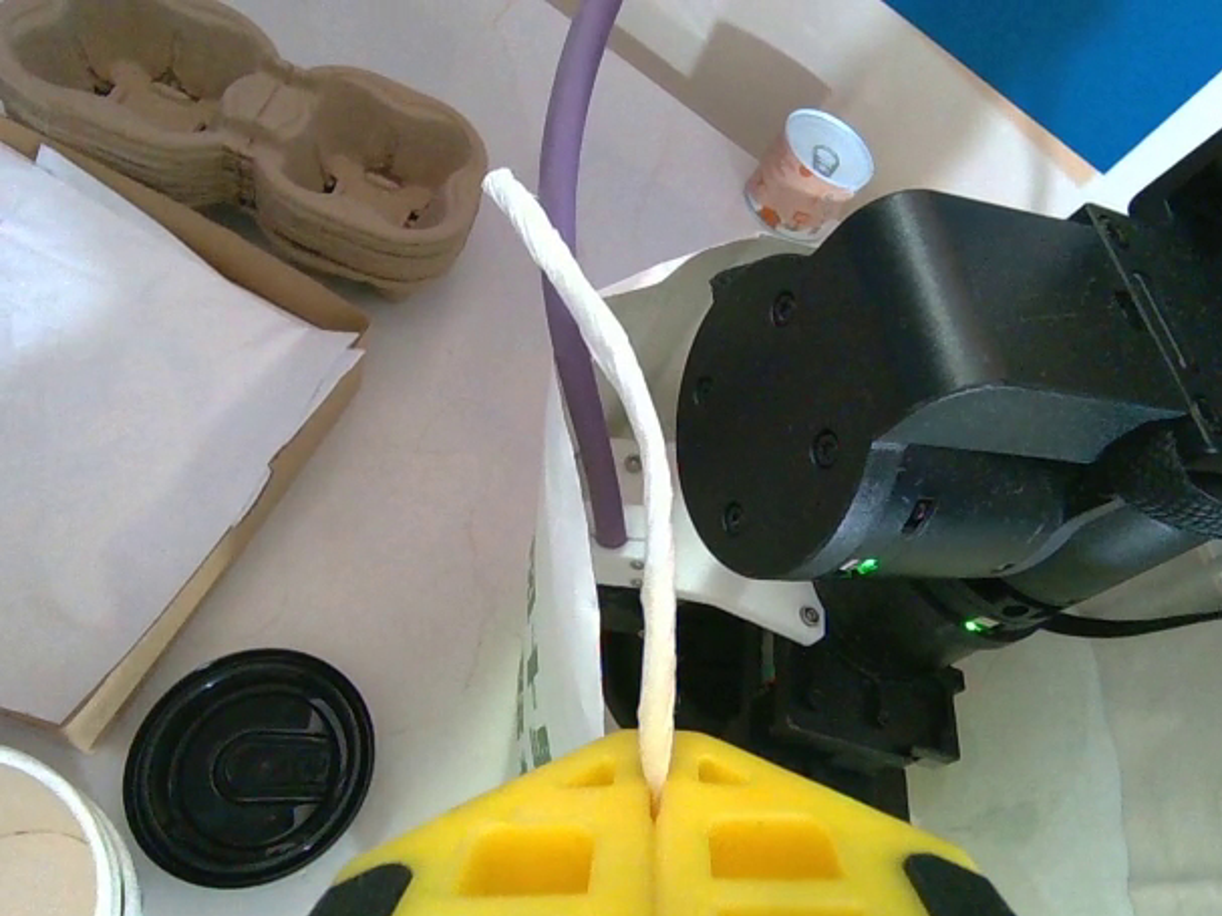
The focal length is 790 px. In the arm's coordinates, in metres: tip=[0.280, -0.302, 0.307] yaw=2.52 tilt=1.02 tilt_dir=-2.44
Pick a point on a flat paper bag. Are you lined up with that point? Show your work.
Flat paper bag: pixel (141, 403)
Spot straight below the gripper: (403, 891)
Gap right in the image ≈ -0.144 m
Gap up in the image ≈ 0.187 m
Image right, in the arm's axes = (cos(yaw), sin(yaw)) = (cos(2.52), sin(2.52)) = (-0.813, 0.582)
Image up, in the arm's axes = (-sin(yaw), cos(yaw)) = (-0.582, -0.813)
Move = gap right * image right + gap up * image up = -0.144 * (-0.813, 0.582) + 0.187 * (-0.582, -0.813) = (0.008, -0.236) m
Goal = tip + move = (0.280, -0.302) + (0.008, -0.236) = (0.288, -0.538) m
Distance to move = sqrt(0.008^2 + (-0.236)^2) = 0.236 m
Lined up (within 0.02 m)? 0.236 >= 0.02, so no
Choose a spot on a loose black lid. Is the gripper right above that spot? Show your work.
Loose black lid: pixel (248, 766)
Spot straight below the gripper: (403, 891)
Gap right in the image ≈ -0.069 m
Gap up in the image ≈ 0.044 m
Image right, in the arm's axes = (cos(yaw), sin(yaw)) = (cos(2.52), sin(2.52)) = (-0.813, 0.582)
Image up, in the arm's axes = (-sin(yaw), cos(yaw)) = (-0.582, -0.813)
Move = gap right * image right + gap up * image up = -0.069 * (-0.813, 0.582) + 0.044 * (-0.582, -0.813) = (0.030, -0.076) m
Goal = tip + move = (0.280, -0.302) + (0.030, -0.076) = (0.310, -0.378) m
Distance to move = sqrt(0.030^2 + (-0.076)^2) = 0.082 m
Lined up (within 0.02 m)? 0.082 >= 0.02, so no
